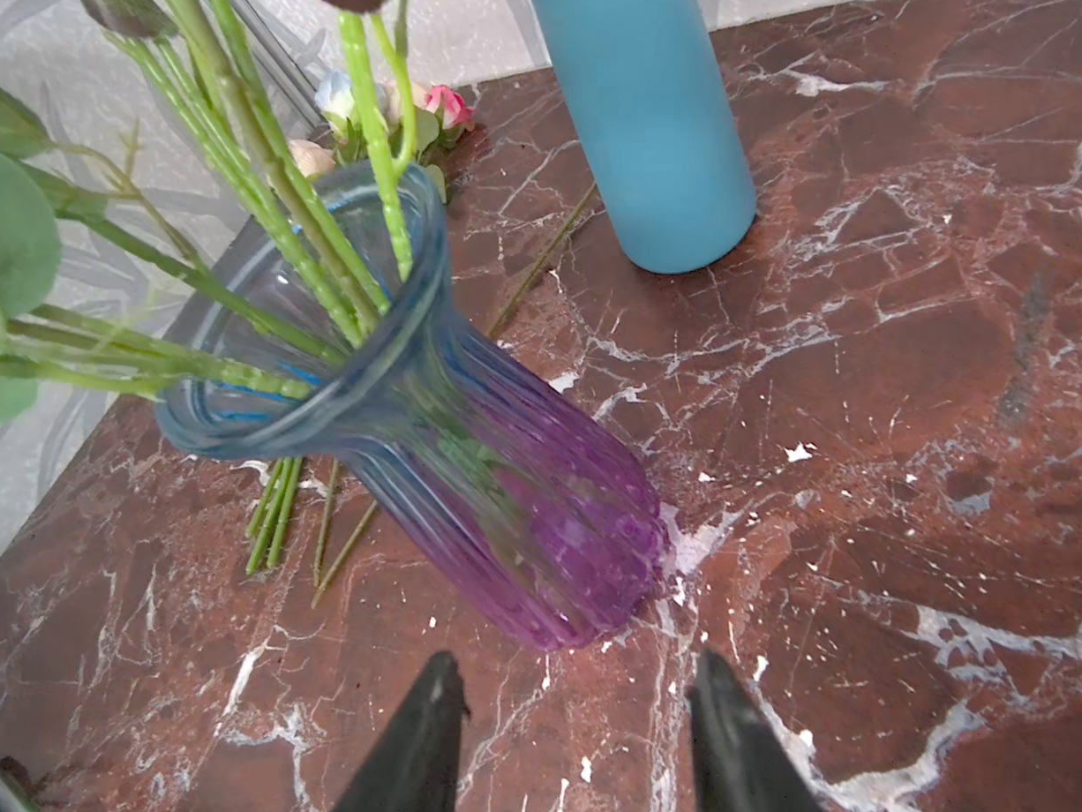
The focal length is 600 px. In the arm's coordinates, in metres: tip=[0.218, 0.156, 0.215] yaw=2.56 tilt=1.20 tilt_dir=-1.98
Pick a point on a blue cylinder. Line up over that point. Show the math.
Blue cylinder: pixel (615, 0)
Spot straight below the gripper: (775, 790)
Gap right in the image ≈ 0.018 m (as if seen from straight overhead; perspective puts the point's pixel left of the landing spot)
Gap up in the image ≈ 0.274 m
Image right, in the arm's axes = (cos(yaw), sin(yaw)) = (cos(2.56), sin(2.56)) = (-0.836, 0.549)
Image up, in the arm's axes = (-sin(yaw), cos(yaw)) = (-0.549, -0.836)
Move = gap right * image right + gap up * image up = 0.018 * (-0.836, 0.549) + 0.274 * (-0.549, -0.836) = (-0.165, -0.219) m
Target = tip + move = (0.218, 0.156) + (-0.165, -0.219) = (0.053, -0.063) m
Distance to move = sqrt((-0.165)^2 + (-0.219)^2) = 0.274 m
Lined up before moving (within 0.02 m)? 0.274 >= 0.02, so no
